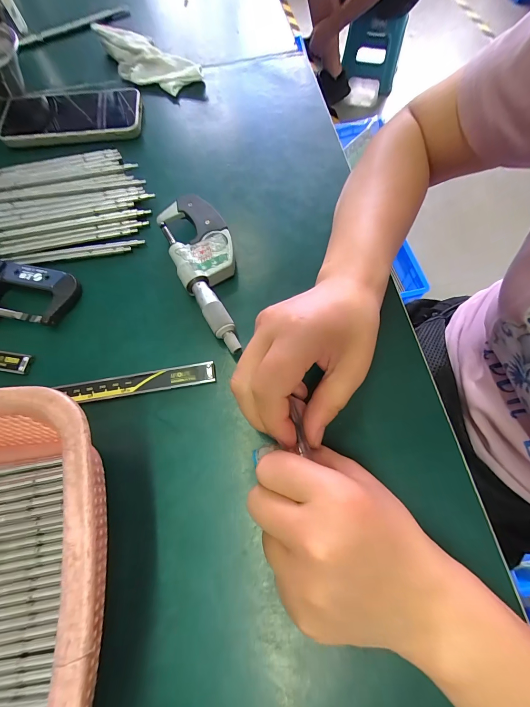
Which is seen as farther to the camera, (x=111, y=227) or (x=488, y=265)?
(x=488, y=265)

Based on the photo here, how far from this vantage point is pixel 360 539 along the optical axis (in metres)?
0.13

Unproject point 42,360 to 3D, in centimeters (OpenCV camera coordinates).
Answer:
(-18.3, 0.6, 24.7)

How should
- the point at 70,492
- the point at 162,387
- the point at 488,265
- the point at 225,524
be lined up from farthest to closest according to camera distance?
the point at 488,265
the point at 162,387
the point at 225,524
the point at 70,492

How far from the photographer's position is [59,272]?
0.27 meters

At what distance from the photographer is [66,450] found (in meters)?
0.15

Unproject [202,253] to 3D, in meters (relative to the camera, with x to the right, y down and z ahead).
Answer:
(-0.054, -0.087, 0.260)

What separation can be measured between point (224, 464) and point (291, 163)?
12.01 inches

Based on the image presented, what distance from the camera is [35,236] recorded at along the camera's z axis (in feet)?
0.92

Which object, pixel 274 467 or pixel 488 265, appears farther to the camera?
pixel 488 265

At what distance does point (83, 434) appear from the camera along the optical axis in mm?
156

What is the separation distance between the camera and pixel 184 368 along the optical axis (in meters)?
0.24

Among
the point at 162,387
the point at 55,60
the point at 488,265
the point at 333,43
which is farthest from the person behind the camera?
the point at 333,43

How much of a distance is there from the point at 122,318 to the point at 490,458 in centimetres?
37.4

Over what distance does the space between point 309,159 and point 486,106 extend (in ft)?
0.53

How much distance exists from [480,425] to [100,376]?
0.34 meters

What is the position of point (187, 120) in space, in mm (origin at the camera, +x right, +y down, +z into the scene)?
(-92, -276, 356)

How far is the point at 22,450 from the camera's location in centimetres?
21.6

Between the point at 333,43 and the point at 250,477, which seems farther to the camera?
the point at 333,43

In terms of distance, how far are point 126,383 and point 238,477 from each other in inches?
4.42

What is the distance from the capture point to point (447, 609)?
0.444 feet

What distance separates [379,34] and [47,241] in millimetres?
2016

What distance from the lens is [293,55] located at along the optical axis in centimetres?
38.5
